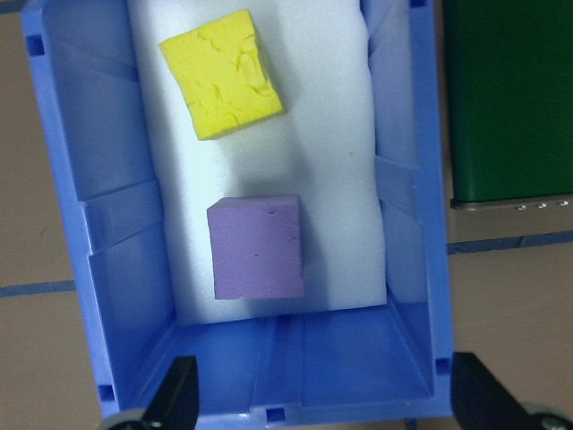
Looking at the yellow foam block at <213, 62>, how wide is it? 50mm
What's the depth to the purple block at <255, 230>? 263mm
